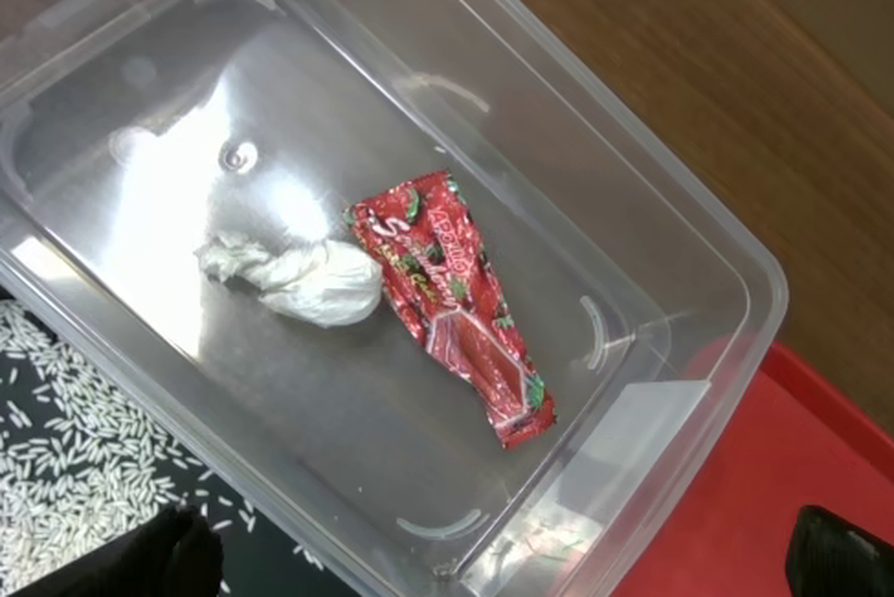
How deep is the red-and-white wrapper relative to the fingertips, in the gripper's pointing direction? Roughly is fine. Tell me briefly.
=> The approach depth from the fingertips to the red-and-white wrapper is about 19 cm.
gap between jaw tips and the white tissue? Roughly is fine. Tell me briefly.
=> Measured at the fingertips, my distance to the white tissue is 18 cm.
